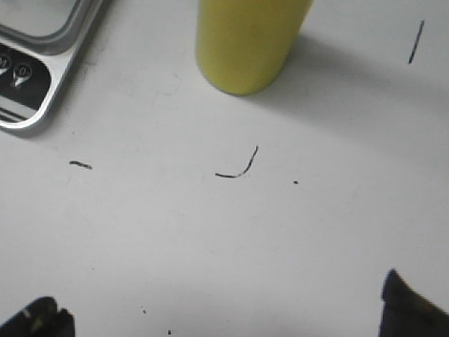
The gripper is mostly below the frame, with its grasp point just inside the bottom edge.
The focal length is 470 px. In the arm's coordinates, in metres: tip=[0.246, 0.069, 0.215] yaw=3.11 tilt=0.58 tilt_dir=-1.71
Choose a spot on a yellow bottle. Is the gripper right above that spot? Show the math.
Yellow bottle: at (252, 29)
Spot straight below the gripper: (205, 313)
Error right in the image ≈ 0.024 m
Error up in the image ≈ 0.145 m
Image right, in the arm's axes = (cos(yaw), sin(yaw)) = (cos(3.11), sin(3.11)) = (-1.000, 0.032)
Image up, in the arm's axes = (-sin(yaw), cos(yaw)) = (-0.032, -1.000)
Move = error right × image right + error up × image up = 0.024 × (-1.000, 0.032) + 0.145 × (-0.032, -1.000) = (-0.029, -0.144) m
Target = tip + move = (0.246, 0.069) + (-0.029, -0.144) = (0.217, -0.075) m
Distance to move = √((-0.029)² + (-0.144)²) = 0.147 m
Lined up (within 0.02 m)? 0.147 ≥ 0.02, so no
